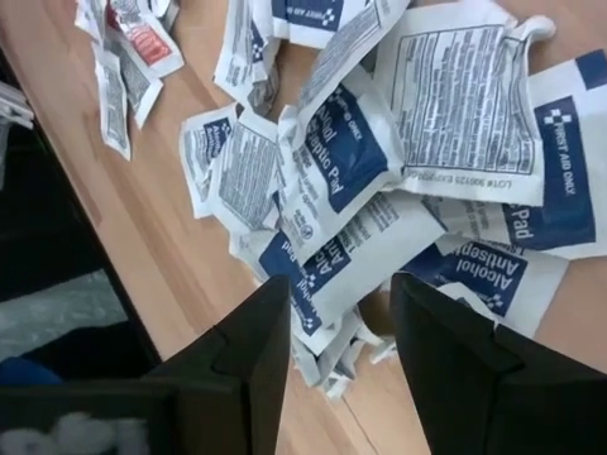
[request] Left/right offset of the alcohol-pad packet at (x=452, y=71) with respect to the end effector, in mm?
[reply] Right: 22 millimeters
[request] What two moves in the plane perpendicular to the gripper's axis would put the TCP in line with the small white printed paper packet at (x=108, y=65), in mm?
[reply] Left: 122 millimeters; up: 60 millimeters
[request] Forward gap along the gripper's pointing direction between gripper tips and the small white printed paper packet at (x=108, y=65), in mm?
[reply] 148 millimeters
